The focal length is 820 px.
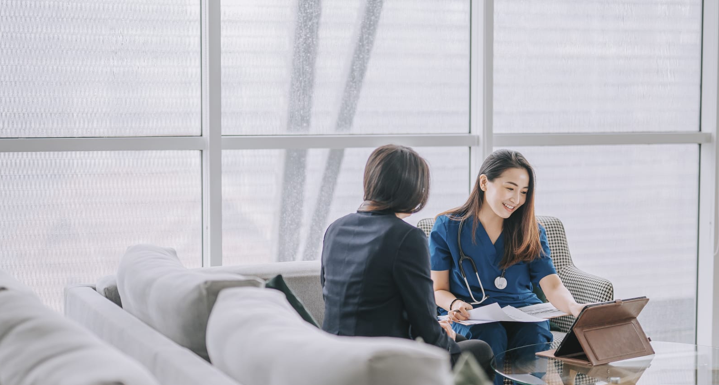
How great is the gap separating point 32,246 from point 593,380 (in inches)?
88.4

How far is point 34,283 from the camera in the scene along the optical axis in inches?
132

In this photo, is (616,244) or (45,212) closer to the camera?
(45,212)

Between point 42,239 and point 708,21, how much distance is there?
329 cm

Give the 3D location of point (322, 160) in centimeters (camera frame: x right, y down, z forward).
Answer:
(-16, -14, 363)

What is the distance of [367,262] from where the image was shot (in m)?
2.25

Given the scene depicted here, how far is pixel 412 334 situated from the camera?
2337mm

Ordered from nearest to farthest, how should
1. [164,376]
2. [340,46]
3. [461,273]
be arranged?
1. [164,376]
2. [461,273]
3. [340,46]

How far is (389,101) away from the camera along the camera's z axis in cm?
369

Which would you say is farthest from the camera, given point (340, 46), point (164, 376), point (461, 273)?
point (340, 46)

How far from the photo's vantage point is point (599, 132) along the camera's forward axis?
3989 millimetres

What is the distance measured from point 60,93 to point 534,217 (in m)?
1.92

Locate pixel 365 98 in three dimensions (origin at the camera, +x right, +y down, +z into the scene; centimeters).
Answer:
(3, -42, 366)

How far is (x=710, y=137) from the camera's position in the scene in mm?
4077

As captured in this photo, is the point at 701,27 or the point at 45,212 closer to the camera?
the point at 45,212

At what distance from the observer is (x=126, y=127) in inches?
134

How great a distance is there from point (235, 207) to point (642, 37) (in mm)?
2159

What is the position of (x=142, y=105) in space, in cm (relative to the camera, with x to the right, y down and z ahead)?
(-89, -36, 341)

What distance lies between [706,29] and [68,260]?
3214 mm

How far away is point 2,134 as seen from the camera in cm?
325

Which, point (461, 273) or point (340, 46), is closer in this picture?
point (461, 273)

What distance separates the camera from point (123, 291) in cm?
219

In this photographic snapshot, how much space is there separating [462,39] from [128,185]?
1.61m
